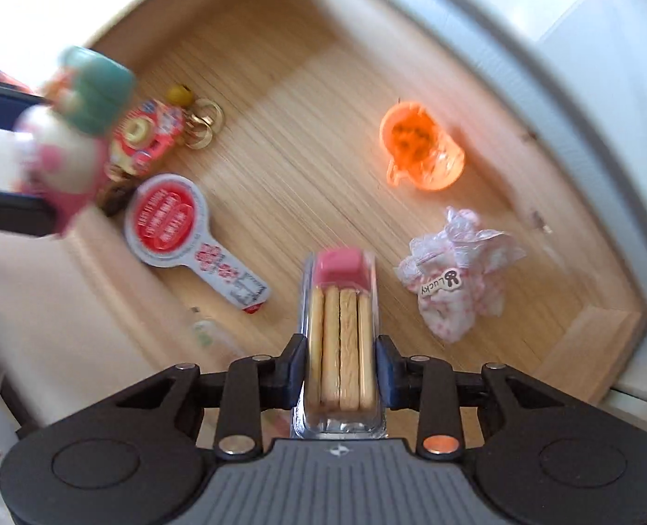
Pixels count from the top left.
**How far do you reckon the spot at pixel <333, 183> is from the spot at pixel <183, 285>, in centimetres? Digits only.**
12.1

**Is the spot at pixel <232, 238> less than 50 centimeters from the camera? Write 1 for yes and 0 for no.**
1

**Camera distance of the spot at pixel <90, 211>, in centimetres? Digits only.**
19.2

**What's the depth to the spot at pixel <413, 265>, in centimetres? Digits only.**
20.5

